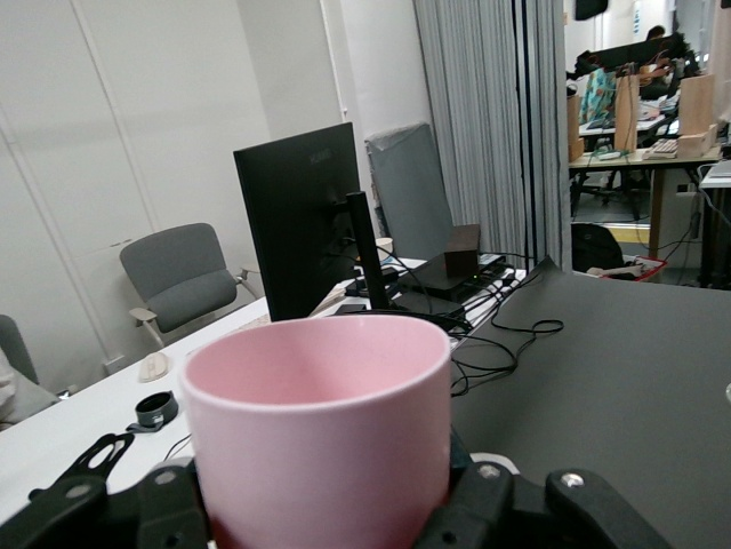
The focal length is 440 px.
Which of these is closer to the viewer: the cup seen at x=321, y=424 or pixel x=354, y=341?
cup seen at x=321, y=424
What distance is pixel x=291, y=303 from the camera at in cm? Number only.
79.1
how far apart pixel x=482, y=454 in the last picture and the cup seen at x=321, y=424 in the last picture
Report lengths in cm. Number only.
60.8
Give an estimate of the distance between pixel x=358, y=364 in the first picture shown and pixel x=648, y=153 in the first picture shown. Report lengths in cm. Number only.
260.5
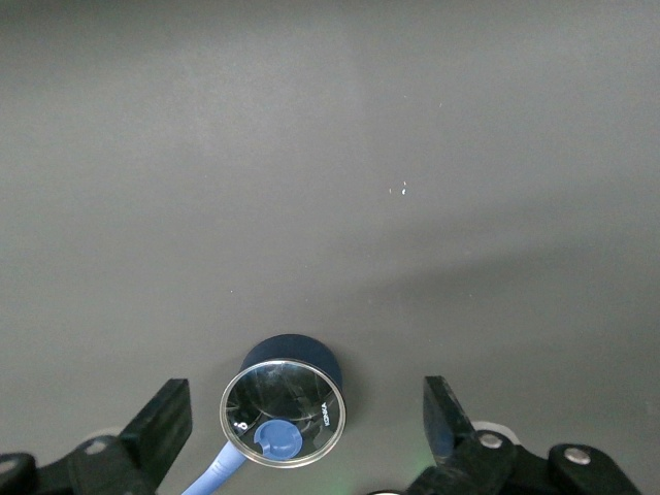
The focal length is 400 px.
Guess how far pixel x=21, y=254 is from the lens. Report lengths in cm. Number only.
57.6
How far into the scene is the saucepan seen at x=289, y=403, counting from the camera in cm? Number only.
55.3
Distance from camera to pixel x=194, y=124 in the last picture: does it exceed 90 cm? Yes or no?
No.
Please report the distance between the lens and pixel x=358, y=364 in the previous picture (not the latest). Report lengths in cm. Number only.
14.8
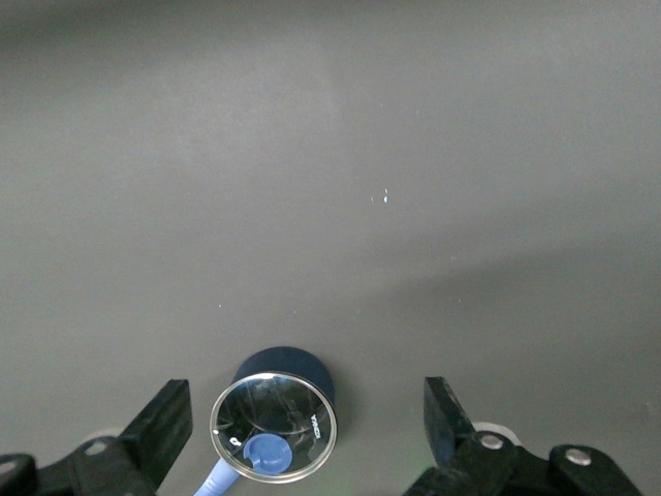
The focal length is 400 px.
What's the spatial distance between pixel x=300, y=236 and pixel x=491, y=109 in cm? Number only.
30.3
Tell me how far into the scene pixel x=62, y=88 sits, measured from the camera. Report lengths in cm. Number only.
52.2
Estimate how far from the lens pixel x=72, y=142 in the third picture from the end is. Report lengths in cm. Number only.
188.8
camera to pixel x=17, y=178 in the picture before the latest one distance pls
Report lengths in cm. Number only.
54.8
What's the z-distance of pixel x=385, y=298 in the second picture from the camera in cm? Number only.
58.7
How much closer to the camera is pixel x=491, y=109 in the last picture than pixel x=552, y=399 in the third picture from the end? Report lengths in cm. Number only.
18.9
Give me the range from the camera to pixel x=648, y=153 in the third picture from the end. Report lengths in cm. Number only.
222.8
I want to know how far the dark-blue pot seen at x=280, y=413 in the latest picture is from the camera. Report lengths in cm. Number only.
54.9
